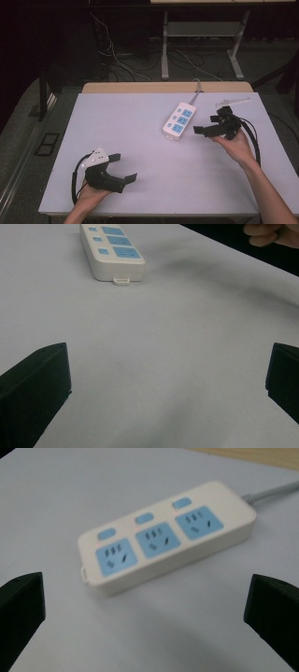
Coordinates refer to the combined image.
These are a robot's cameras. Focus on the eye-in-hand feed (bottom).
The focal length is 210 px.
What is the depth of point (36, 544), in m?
0.28
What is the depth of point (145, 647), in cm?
17.5
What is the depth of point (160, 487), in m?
0.28
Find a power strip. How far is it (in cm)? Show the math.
Pixel: (164, 544)
Endpoints: (81, 570), (246, 503)
Size in the image = √((246 - 81)² + (570 - 503)²) = 178 px
Physical size ≈ 16.9 cm
Depth = focal length · physical size / size in the image = 210 · 16.9 / 178 = 19.9 cm
